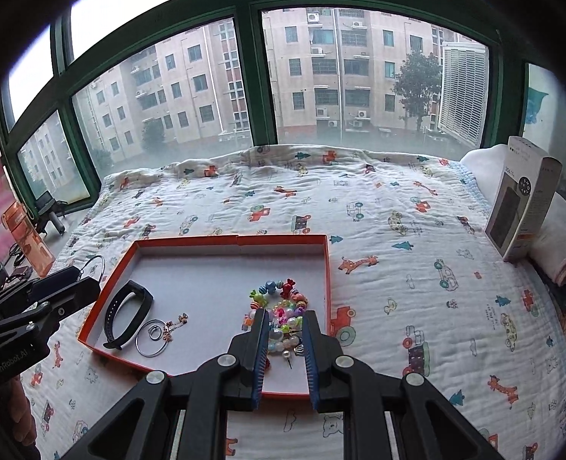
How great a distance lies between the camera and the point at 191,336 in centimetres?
22.0

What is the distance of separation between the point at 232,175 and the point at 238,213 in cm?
14.5

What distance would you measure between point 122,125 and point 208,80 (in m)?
0.293

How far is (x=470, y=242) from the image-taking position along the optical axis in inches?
10.90

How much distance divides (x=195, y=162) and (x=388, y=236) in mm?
460

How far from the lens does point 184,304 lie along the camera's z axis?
25.5cm

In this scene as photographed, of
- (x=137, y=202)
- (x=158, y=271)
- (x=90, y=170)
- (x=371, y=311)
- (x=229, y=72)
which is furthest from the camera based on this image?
(x=90, y=170)

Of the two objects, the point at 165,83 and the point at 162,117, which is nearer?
the point at 165,83

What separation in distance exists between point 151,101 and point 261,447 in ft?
2.281

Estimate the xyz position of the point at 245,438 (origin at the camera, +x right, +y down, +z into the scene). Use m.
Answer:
(-0.032, 0.171, 0.134)

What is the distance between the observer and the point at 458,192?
37.3 cm

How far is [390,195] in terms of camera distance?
381mm

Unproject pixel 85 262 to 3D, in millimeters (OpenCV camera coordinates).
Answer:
(-406, 55, 352)

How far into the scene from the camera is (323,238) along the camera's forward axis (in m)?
0.285

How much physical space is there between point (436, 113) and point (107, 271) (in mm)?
775

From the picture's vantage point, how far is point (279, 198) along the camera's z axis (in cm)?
41.5

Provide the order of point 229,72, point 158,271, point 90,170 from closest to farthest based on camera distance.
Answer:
point 158,271, point 229,72, point 90,170

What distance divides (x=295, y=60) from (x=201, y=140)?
0.298 m

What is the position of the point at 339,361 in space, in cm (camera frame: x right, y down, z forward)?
(2.1, 4.7, 7.4)

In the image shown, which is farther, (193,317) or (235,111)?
(235,111)

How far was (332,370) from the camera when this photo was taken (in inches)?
2.83

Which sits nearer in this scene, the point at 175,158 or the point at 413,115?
the point at 413,115

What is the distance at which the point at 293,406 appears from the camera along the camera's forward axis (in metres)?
0.157
